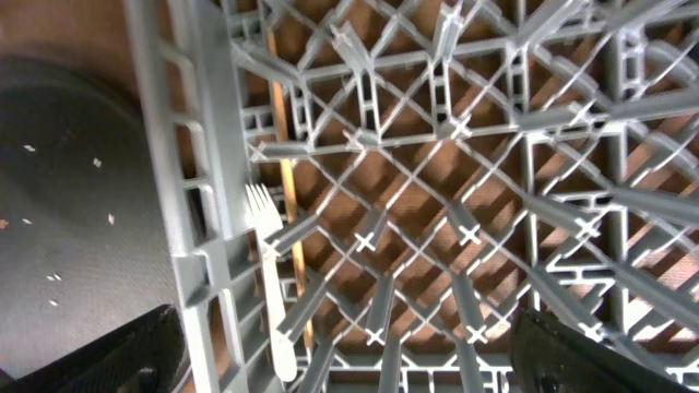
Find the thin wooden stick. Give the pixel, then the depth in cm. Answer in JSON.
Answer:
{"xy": [288, 190], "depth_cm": 25.6}

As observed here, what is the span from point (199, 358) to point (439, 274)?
0.171m

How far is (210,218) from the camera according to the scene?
0.221 meters

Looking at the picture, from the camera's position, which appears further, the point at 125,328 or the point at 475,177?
the point at 475,177

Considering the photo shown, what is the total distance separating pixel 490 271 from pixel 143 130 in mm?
300

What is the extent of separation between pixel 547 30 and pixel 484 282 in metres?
0.168

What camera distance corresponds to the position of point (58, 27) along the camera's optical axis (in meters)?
0.311

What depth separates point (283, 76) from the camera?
8.93 inches

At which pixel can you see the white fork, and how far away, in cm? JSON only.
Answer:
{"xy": [268, 285], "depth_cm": 26.5}

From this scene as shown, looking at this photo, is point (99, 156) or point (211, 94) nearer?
point (211, 94)

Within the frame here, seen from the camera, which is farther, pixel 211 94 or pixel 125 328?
pixel 211 94

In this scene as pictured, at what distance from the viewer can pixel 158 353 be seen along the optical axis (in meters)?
0.083

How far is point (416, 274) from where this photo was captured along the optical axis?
0.885ft

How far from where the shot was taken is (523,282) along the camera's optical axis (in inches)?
9.57

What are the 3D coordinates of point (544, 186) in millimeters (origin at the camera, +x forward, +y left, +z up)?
(234, -131, 7)

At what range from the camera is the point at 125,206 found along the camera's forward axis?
310mm

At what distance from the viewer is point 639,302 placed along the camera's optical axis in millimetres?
233

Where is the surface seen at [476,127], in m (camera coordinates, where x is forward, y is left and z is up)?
(0.241, -0.088, 0.047)
